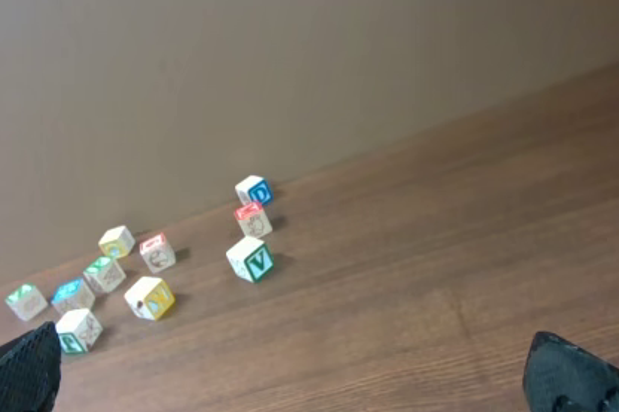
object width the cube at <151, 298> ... 4.0 centimetres
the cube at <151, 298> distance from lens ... 46.1 centimetres
